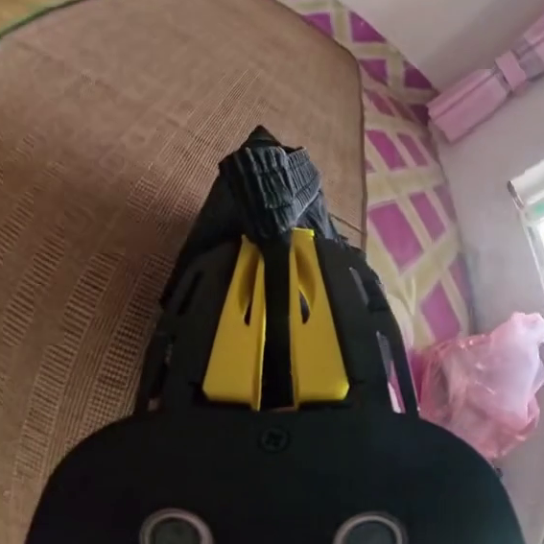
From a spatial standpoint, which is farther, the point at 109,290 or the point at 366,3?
the point at 366,3

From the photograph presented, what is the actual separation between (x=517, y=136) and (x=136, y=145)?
1.663 m

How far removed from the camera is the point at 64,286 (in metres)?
0.322

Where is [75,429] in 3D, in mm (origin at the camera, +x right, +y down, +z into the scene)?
(-258, 219, 277)

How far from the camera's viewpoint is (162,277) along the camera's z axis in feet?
1.326

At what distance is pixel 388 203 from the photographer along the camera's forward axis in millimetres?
837

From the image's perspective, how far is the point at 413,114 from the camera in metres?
1.474

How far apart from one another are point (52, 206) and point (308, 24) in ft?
5.426

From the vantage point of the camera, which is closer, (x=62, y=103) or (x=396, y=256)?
(x=62, y=103)

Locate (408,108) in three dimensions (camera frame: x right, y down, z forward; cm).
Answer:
(92.2, -106.5, 145.7)

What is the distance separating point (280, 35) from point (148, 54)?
0.716 meters

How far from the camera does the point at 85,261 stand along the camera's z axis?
34.7 centimetres

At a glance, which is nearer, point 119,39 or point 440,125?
point 119,39

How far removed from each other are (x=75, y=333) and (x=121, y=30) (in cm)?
75.2

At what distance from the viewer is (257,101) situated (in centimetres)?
65.8

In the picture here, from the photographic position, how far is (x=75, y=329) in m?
0.317

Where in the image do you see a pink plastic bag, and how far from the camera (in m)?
(480, 376), 0.562 m

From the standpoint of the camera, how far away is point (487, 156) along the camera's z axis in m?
1.081

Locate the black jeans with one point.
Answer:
(268, 199)
